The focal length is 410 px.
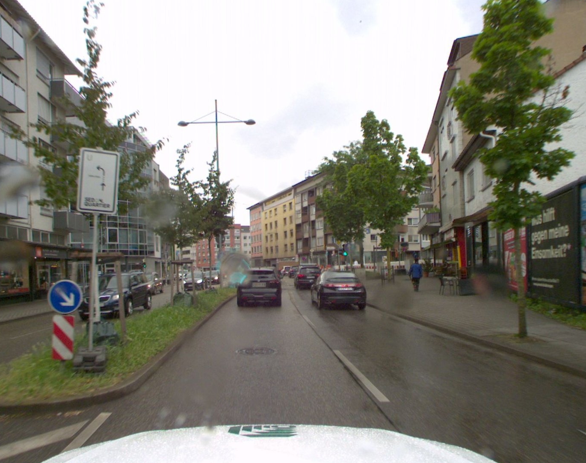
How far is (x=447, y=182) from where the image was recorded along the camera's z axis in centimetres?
3194

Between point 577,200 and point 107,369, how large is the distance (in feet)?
32.1

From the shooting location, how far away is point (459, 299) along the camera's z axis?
1637 cm

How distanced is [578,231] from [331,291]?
7.51 meters

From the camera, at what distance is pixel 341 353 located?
7323mm

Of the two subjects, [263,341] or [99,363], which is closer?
[99,363]

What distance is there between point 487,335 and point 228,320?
21.5ft

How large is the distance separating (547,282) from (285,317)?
286 inches

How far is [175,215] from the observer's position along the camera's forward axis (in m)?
12.8

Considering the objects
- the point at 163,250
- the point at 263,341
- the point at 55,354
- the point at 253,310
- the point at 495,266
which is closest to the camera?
the point at 55,354

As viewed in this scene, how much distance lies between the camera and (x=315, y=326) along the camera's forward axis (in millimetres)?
10699

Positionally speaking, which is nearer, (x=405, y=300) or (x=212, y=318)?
(x=212, y=318)

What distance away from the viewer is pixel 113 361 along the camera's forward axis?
5.56 metres

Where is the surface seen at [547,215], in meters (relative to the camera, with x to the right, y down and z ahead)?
(6.68, -0.35, 11.78)

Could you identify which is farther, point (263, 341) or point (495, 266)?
point (495, 266)

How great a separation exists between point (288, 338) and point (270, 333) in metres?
0.76

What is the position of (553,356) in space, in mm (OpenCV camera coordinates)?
(3984, 1932, 6663)

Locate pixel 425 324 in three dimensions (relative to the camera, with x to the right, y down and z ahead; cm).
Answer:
(344, 246, 1111)

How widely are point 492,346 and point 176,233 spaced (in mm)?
9245

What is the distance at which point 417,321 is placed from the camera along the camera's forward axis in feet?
38.4

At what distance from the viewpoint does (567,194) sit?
34.1 ft

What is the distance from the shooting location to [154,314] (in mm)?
10433

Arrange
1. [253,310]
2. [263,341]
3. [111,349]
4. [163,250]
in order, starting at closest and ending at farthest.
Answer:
[111,349], [263,341], [253,310], [163,250]
